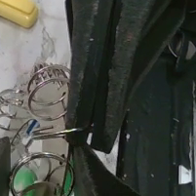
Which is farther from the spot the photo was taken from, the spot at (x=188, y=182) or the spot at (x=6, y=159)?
The spot at (x=188, y=182) is farther.
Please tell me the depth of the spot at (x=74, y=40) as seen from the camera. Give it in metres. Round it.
0.13 m.
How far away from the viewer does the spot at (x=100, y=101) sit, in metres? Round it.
Close to 0.13 m.
